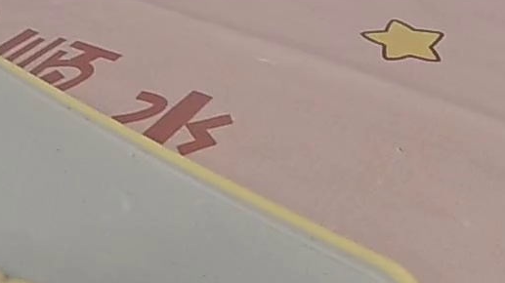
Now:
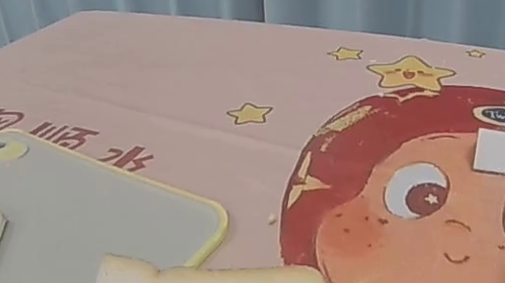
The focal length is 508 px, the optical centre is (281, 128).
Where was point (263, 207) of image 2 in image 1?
[503, 277]
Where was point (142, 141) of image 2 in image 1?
[205, 83]
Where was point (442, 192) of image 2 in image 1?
out of view
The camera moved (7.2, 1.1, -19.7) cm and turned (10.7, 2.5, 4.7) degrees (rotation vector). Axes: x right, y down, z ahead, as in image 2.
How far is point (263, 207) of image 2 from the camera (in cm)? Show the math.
Match in image 1: (503, 277)
Lens distortion: too large to triangulate
Estimated depth ≈ 32.0 cm
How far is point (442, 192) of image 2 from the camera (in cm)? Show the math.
Match in image 1: out of view, so can't triangulate
Estimated depth ≈ 32.2 cm
